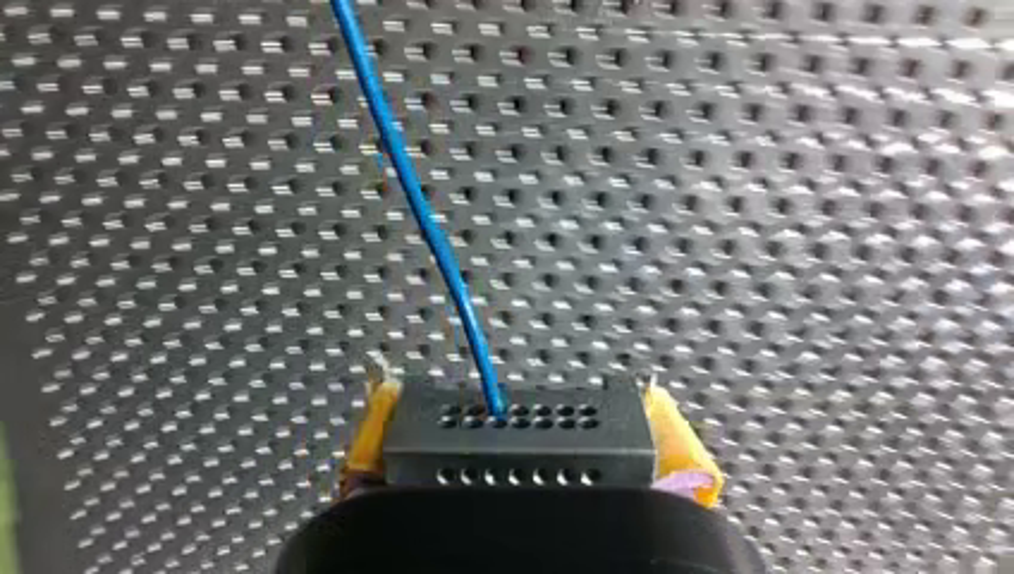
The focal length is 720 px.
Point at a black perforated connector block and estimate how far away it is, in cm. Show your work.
Position in the image: (567, 438)
Endpoints: (388, 434), (649, 434)
Apparent size = 649 - 388 = 261 px
True size ≈ 3.9 cm
Depth = focal length · true size / apparent size = 720 · 3.9 / 261 = 10.8 cm
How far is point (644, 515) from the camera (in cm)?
8.4
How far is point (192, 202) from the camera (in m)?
0.331
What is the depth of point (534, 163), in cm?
31.7
